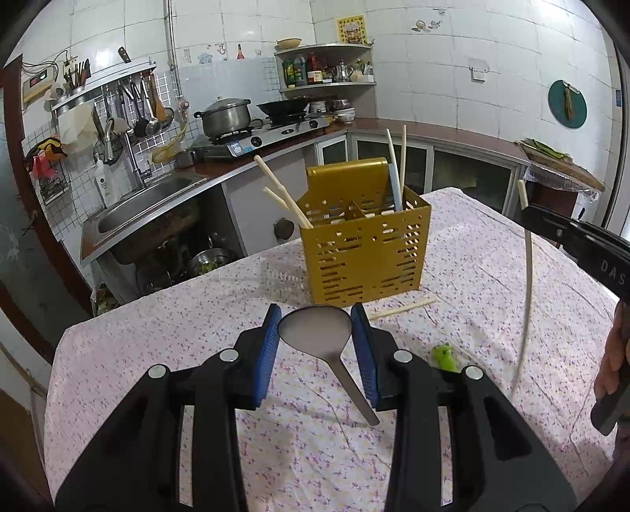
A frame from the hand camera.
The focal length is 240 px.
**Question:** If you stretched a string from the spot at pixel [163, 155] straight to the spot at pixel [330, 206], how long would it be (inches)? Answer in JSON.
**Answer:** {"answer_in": 47.2}

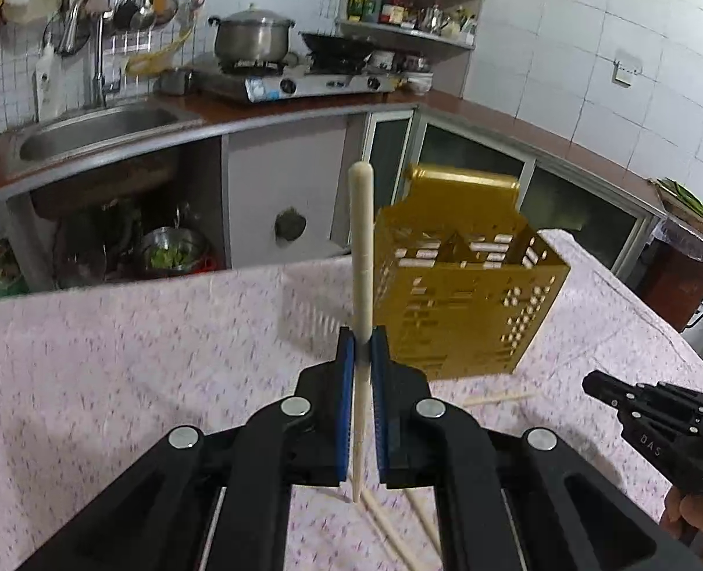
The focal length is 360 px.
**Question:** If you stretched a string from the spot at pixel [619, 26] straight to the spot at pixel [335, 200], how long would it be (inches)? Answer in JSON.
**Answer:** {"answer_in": 64.5}

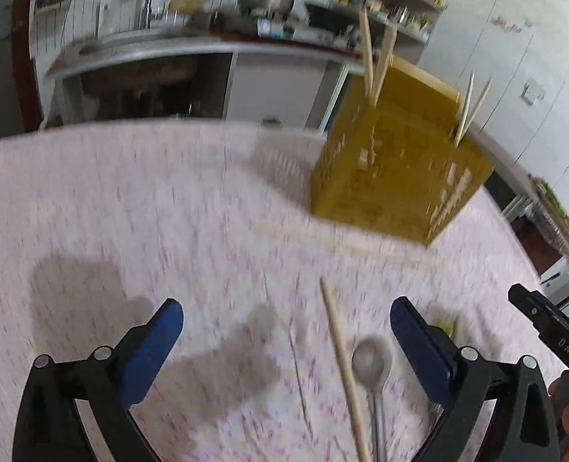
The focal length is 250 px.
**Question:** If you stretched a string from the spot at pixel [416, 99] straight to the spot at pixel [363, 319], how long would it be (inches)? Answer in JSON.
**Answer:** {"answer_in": 8.7}

